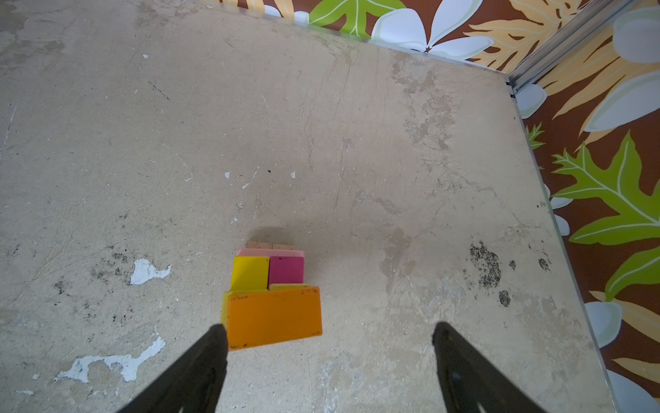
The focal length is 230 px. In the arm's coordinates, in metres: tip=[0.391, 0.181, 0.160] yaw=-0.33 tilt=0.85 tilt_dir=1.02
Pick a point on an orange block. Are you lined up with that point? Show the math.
Orange block: at (269, 317)
Where the gripper would land if lowered straight down: (303, 323)
Error right in the picture ≈ -0.022 m
Error up in the picture ≈ 0.004 m
Picture right, in the arm's axes = (cos(yaw), sin(yaw)) = (cos(-0.33), sin(-0.33)) = (0.946, -0.324)
Picture up, in the arm's axes = (-sin(yaw), cos(yaw)) = (0.324, 0.946)
Move = error right × picture right + error up × picture up = -0.022 × (0.946, -0.324) + 0.004 × (0.324, 0.946) = (-0.020, 0.011) m
Goal = tip + move = (0.391, 0.181) + (-0.020, 0.011) = (0.371, 0.192) m
Distance to move = √((-0.020)² + 0.011²) = 0.023 m
Lined up (within 0.02 m)? 0.023 ≥ 0.02, so no
